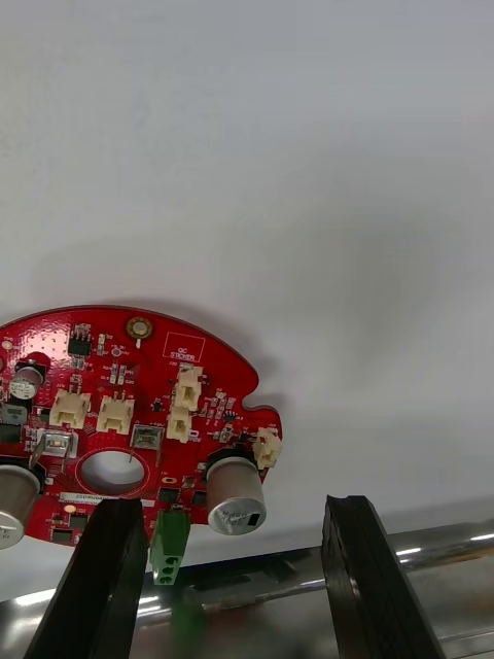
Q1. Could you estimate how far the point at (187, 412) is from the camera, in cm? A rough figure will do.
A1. Approximately 11 centimeters

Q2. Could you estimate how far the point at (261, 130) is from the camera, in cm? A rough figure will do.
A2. Approximately 10 centimeters

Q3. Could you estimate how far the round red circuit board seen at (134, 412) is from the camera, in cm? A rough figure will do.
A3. Approximately 11 centimeters

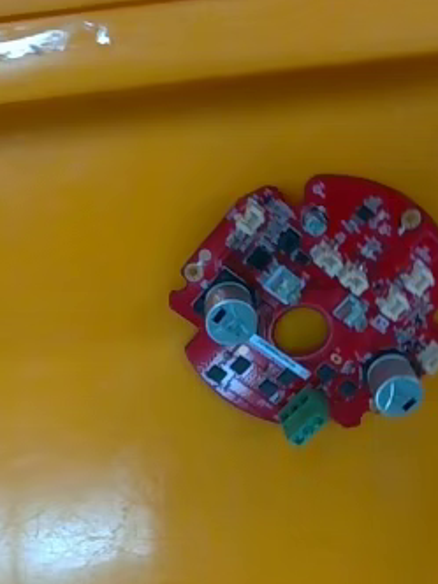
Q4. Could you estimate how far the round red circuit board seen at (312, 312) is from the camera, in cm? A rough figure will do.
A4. Approximately 24 centimeters

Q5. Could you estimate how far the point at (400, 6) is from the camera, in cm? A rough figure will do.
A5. Approximately 15 centimeters

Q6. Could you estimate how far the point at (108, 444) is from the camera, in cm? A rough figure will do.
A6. Approximately 25 centimeters

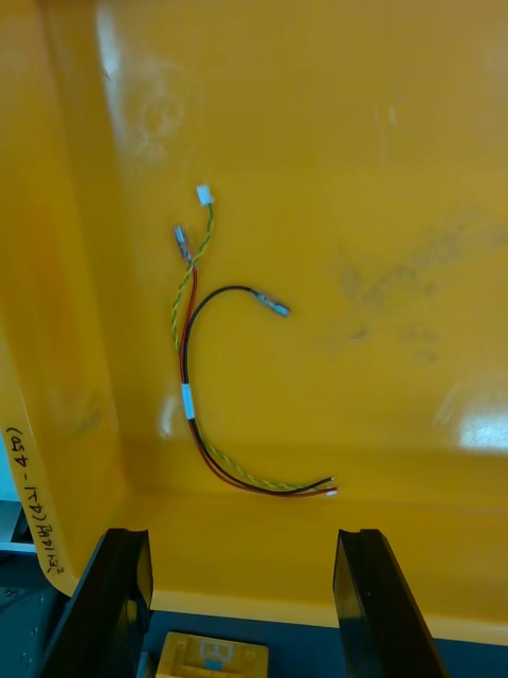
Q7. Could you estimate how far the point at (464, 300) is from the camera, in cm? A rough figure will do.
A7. Approximately 20 centimeters

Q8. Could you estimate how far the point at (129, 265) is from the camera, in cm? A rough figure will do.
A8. Approximately 21 centimeters

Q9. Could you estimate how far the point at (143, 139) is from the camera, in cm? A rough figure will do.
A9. Approximately 19 centimeters

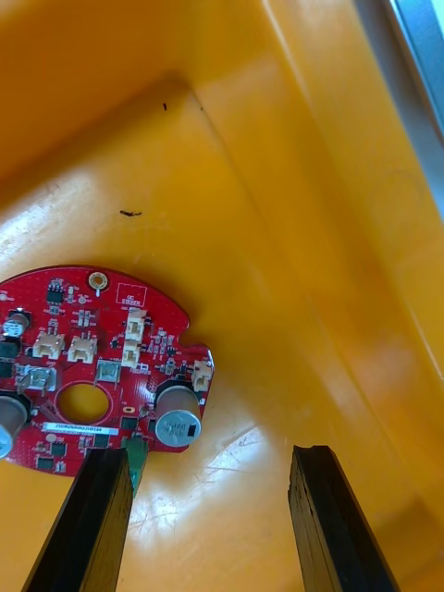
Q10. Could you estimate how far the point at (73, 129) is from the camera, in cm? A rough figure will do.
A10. Approximately 12 centimeters

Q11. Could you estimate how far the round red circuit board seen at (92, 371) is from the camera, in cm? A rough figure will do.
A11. Approximately 13 centimeters

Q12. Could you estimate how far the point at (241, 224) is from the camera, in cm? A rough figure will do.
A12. Approximately 14 centimeters

